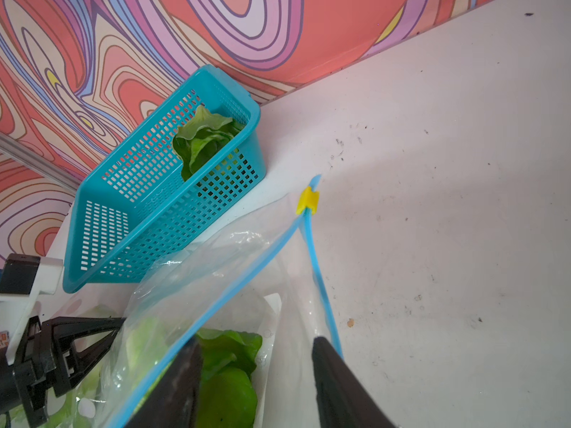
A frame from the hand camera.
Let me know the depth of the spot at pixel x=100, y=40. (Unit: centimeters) 41.2 cm.
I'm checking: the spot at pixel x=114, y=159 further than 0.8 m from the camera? Nope
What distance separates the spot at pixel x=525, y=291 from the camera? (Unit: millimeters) Looks like 217 mm.
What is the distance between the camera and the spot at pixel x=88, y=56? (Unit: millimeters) About 433 mm from the camera.
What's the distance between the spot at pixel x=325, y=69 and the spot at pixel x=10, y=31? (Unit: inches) Best guess: 23.7 in.
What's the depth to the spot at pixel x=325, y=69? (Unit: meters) Around 0.468 m.
